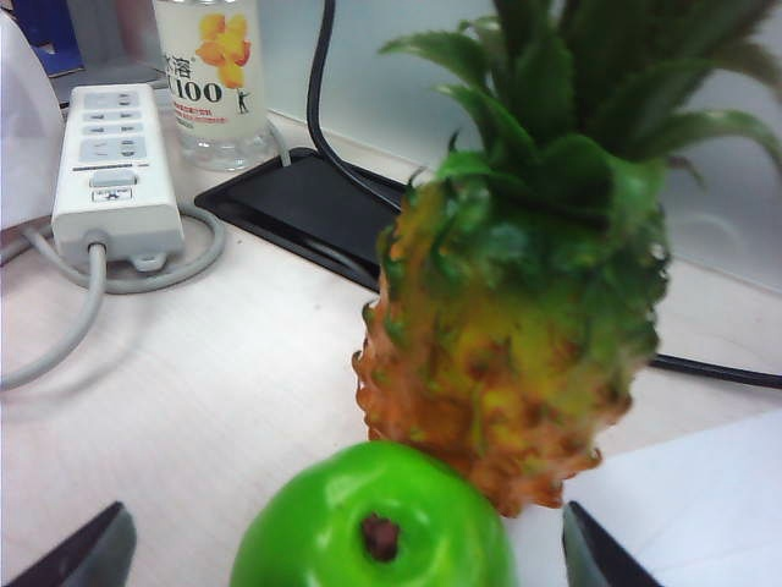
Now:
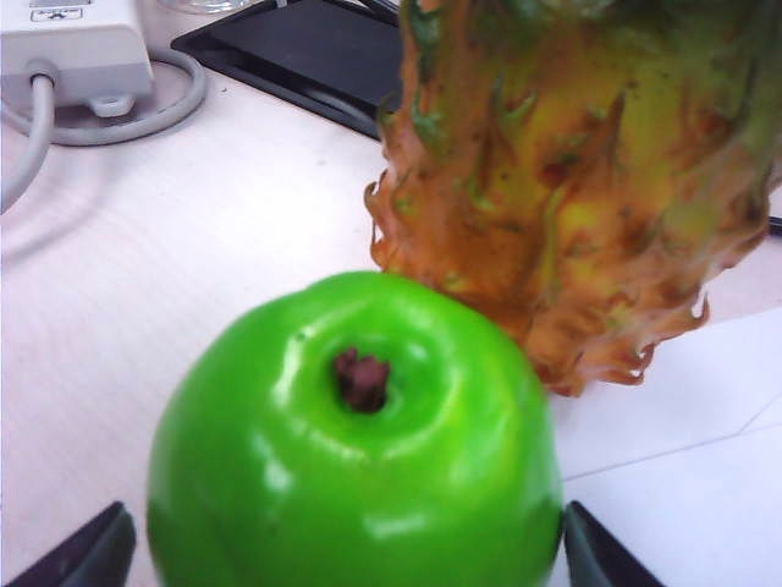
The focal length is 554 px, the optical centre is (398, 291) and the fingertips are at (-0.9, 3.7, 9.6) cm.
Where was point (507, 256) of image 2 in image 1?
[451, 419]
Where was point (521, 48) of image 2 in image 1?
[451, 296]
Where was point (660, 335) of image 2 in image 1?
[568, 474]
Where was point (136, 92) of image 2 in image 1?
[169, 250]
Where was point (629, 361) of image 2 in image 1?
[548, 492]
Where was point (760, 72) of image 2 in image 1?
[594, 321]
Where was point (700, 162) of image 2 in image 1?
[567, 369]
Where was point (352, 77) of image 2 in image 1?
[343, 232]
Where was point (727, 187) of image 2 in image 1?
[589, 383]
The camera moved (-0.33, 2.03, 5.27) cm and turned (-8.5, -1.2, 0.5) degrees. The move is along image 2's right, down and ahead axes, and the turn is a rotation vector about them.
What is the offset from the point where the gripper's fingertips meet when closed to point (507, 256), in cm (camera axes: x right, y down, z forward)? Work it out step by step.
Same point in image 1: (451, 419)
Lens distortion: small
Without the rotation = (451, 419) rotated by (8.5, 1.2, -0.5) degrees = (462, 334)
Shift in y = 334 − 256 = 78 px
Pixels from centre = 334 − 291 = 43 px
Depth = (focal length × move down − pixels from centre × move ahead) ÷ shift = (554 × 2.03 − 43 × 5.27) ÷ 78 = (1124.62 − 226.61) ÷ 78 = 898.01 ÷ 78 = 11.5 cm
Right of the camera = (x − centre x) × depth ÷ focal length = (507 − 398) × 11.5 ÷ 554 = 2.3 cm
Down from the camera = (y − centre y) × depth ÷ focal length = (256 − 291) × 11.5 ÷ 554 = -0.7 cm
From the fingertips = (right, down, depth) − fingertips = (2.3, -0.7, 11.5) − (-0.9, 3.7, 9.6) = (3.2, -4.4, 1.9) cm
Between the fingers? no
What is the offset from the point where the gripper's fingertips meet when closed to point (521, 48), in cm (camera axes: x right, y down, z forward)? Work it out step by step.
Same point in image 1: (451, 296)
Lens distortion: small
Without the rotation = (451, 296) rotated by (8.5, 1.2, -0.5) degrees = (463, 213)
Shift in y = 213 − 48 = 165 px
Pixels from centre = 213 − 291 = -78 px
Depth = (focal length × move down − pixels from centre × move ahead) ÷ shift = (554 × 2.03 − (-78) × 5.27) ÷ 165 = (1124.62 − (-411.06)) ÷ 165 = 1535.68 ÷ 165 = 9.3 cm
Right of the camera = (x − centre x) × depth ÷ focal length = (521 − 398) × 9.3 ÷ 554 = 2.1 cm
Down from the camera = (y − centre y) × depth ÷ focal length = (48 − 291) × 9.3 ÷ 554 = -4.1 cm
From the fingertips = (right, down, depth) − fingertips = (2.1, -4.1, 9.3) − (-0.9, 3.7, 9.6) = (3.0, -7.8, -0.3) cm
Between the fingers? no
